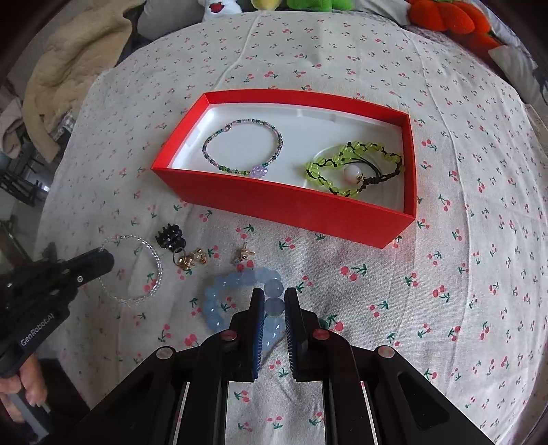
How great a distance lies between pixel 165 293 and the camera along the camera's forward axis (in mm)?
160

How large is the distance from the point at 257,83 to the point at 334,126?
145mm

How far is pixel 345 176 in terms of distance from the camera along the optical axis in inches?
4.98

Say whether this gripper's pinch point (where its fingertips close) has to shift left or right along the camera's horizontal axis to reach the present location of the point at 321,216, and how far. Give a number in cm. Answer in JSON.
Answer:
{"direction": "right", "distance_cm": 2.8}

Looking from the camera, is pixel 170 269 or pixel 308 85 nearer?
pixel 170 269

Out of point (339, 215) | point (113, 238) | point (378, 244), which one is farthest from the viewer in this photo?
point (113, 238)

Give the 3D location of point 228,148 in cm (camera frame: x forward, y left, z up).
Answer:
(14.8, 3.5, 7.1)

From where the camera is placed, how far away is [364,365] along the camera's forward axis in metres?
0.063

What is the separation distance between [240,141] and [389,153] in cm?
11.1

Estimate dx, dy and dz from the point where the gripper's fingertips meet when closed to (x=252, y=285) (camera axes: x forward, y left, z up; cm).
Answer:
(2.4, 1.8, 0.3)

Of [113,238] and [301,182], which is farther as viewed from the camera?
[113,238]

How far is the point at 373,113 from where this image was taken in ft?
0.418

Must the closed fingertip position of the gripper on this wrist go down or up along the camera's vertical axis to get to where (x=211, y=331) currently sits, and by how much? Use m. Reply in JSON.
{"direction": "down", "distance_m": 0.033}

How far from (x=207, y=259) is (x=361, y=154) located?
142 millimetres

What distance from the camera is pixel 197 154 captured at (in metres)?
0.152

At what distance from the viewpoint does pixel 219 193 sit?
0.467ft

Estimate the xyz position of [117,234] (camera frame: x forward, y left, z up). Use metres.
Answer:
(0.182, 0.171, 0.007)

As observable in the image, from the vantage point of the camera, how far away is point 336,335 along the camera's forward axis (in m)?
0.076

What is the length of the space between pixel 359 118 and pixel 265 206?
0.102m

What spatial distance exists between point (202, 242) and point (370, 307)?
0.140m

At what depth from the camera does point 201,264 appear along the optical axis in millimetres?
165

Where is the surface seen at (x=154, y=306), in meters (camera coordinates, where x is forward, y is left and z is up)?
(0.156, 0.104, -0.057)

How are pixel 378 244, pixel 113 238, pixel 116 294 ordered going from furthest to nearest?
pixel 113 238 → pixel 116 294 → pixel 378 244

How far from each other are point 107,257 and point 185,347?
0.100 m

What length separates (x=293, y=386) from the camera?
0.123 metres

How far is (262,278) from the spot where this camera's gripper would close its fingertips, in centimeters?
2.8
